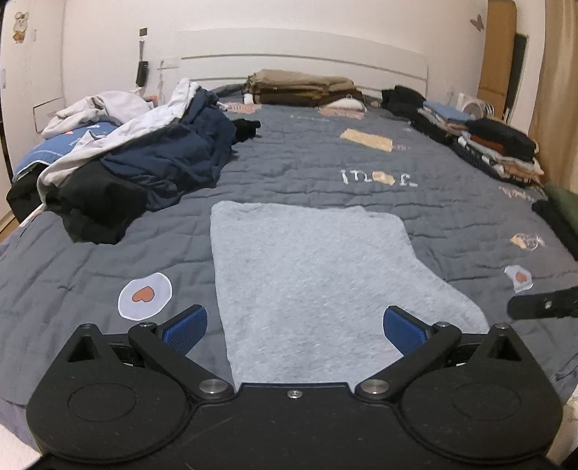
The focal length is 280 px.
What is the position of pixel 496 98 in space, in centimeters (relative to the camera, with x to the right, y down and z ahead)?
(152.1, -102.4, 141.0)

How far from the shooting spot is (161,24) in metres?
1.312

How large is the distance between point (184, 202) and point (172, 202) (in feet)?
0.072

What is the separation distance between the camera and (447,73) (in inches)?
61.81

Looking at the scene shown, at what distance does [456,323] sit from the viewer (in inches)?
8.60

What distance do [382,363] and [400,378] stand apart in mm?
166

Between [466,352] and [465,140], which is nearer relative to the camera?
[466,352]

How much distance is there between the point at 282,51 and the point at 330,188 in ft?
4.670

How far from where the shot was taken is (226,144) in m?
0.578

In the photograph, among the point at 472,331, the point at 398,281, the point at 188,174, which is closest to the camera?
the point at 472,331

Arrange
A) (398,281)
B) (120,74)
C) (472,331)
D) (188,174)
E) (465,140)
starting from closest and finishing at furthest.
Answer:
(472,331), (398,281), (188,174), (465,140), (120,74)

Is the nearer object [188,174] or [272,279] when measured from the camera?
[272,279]

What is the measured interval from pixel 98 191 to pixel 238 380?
12.44 inches

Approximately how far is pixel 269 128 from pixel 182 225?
2.126 ft

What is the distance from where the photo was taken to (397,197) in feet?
1.750

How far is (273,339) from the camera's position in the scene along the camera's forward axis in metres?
0.223

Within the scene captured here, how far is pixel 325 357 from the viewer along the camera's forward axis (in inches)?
8.28

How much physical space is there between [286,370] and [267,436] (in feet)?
0.547

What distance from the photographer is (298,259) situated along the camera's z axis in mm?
306

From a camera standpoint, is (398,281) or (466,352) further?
(398,281)

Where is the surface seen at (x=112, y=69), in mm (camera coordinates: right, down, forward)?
(-1303, -1223, 1440)

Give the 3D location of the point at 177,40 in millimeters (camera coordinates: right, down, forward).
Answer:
(-745, -1287, 1375)

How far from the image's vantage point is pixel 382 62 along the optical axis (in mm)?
1521
